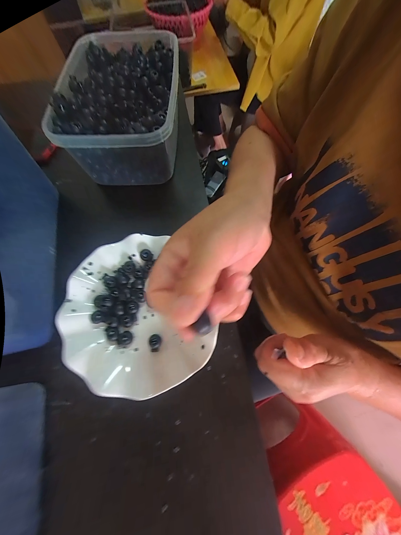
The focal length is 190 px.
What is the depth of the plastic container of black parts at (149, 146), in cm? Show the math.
Edges: (109, 31), (109, 185)
Actual size ≈ 24.9 cm
Apparent size = 185 − 31 = 154 px
Depth = focal length × actual size / apparent size = 190 × 24.9 / 154 = 30.7 cm
